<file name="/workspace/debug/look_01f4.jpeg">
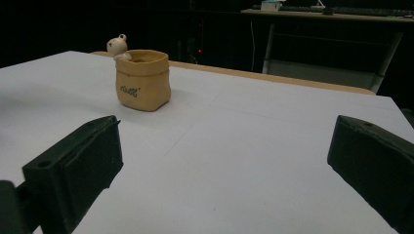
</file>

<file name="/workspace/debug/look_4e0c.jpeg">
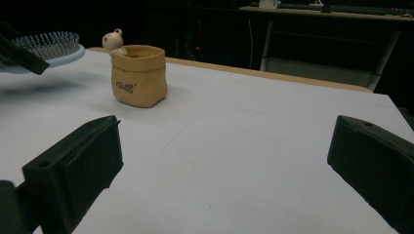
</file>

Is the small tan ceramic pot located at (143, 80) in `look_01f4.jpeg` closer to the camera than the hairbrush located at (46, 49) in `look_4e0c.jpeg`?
Yes
